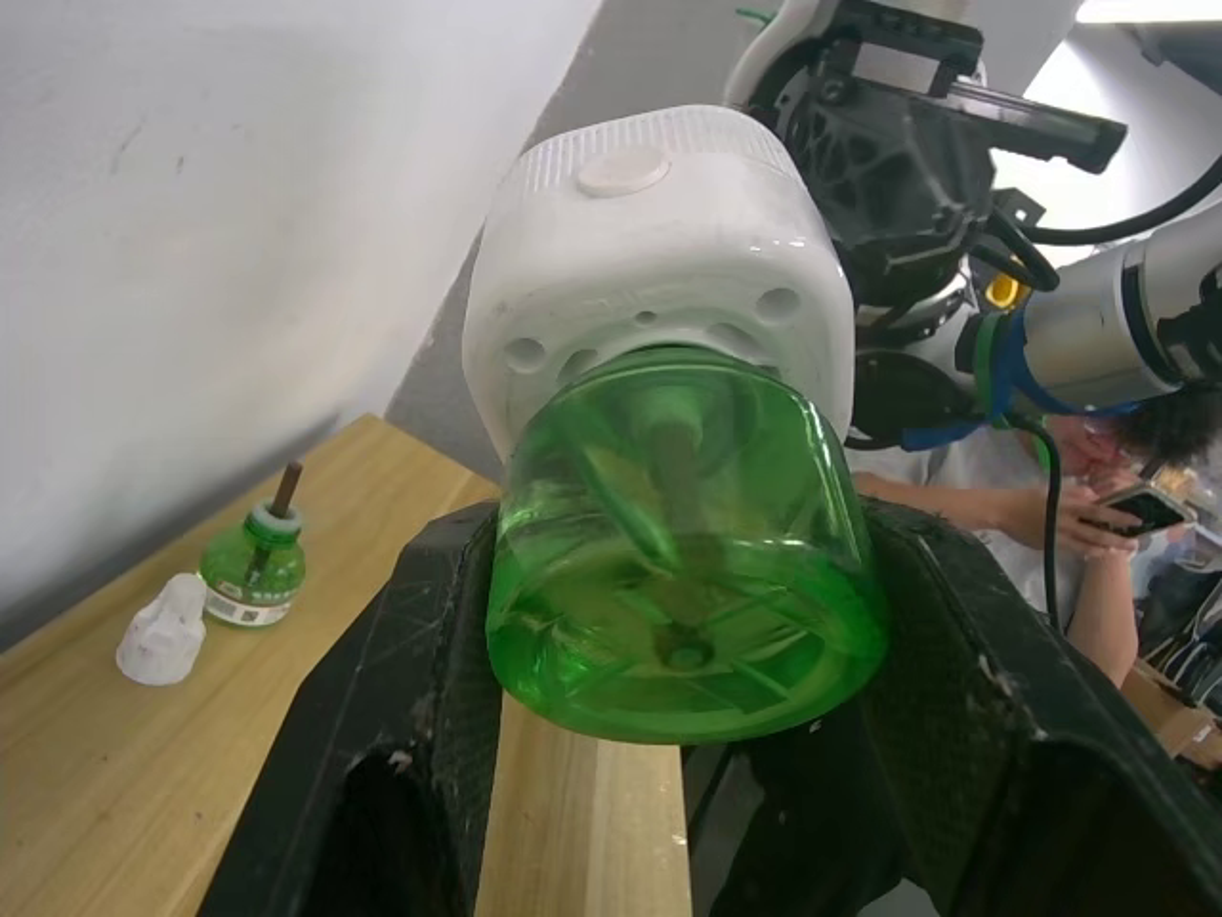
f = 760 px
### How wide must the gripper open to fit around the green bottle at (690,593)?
4 centimeters.

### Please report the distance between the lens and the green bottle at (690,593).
7 centimeters.

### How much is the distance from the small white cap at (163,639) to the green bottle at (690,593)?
27 centimeters.

